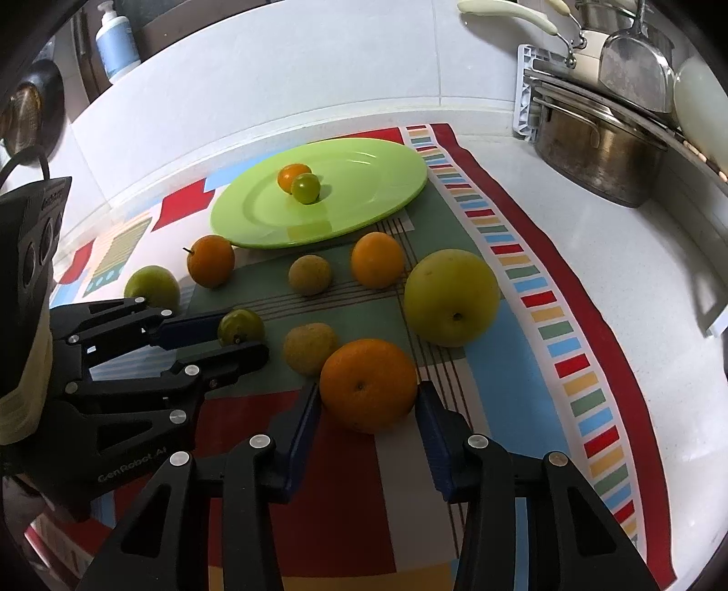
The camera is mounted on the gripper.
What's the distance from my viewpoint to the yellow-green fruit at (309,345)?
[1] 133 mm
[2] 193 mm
1

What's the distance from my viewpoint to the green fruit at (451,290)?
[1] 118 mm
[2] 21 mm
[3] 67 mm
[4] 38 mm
1

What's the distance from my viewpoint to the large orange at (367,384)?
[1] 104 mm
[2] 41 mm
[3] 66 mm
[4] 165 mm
1

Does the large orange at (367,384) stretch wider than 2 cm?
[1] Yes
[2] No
1

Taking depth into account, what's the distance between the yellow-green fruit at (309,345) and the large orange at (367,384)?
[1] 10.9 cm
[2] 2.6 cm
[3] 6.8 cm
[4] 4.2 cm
4

